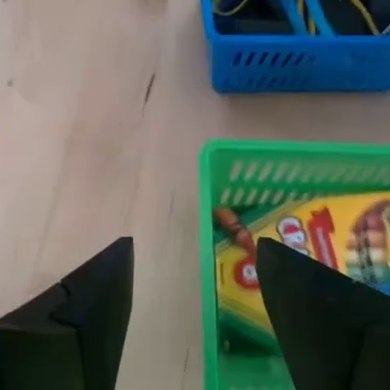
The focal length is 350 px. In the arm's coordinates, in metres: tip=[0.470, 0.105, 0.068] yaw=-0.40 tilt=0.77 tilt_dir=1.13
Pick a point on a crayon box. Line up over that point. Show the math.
Crayon box: pixel (341, 255)
Where the gripper would land: (181, 290)
Offset right in the image ≈ 0.071 m
Offset up in the image ≈ 0.012 m
Image right, in the arm's axes = (cos(yaw), sin(yaw)) = (cos(-0.40), sin(-0.40)) = (0.921, -0.389)
Image up, in the arm's axes = (-sin(yaw), cos(yaw)) = (0.389, 0.921)
Move = offset right × image right + offset up × image up = 0.071 × (0.921, -0.389) + 0.012 × (0.389, 0.921) = (0.070, -0.017) m
Goal = tip + move = (0.470, 0.105) + (0.070, -0.017) = (0.540, 0.088) m
Length of the move = √(0.070² + (-0.017)²) = 0.072 m
Lined up already (within 0.02 m)? 0.072 ≥ 0.02, so no
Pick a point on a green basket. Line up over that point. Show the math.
Green basket: pixel (310, 168)
Where the gripper would land: (181, 290)
Offset right in the image ≈ 0.054 m
Offset up in the image ≈ 0.045 m
Image right, in the arm's axes = (cos(yaw), sin(yaw)) = (cos(-0.40), sin(-0.40)) = (0.921, -0.389)
Image up, in the arm's axes = (-sin(yaw), cos(yaw)) = (0.389, 0.921)
Move = offset right × image right + offset up × image up = 0.054 × (0.921, -0.389) + 0.045 × (0.389, 0.921) = (0.067, 0.020) m
Goal = tip + move = (0.470, 0.105) + (0.067, 0.020) = (0.537, 0.125) m
Length of the move = √(0.067² + 0.020²) = 0.070 m
Lined up already (within 0.02 m)? 0.070 ≥ 0.02, so no
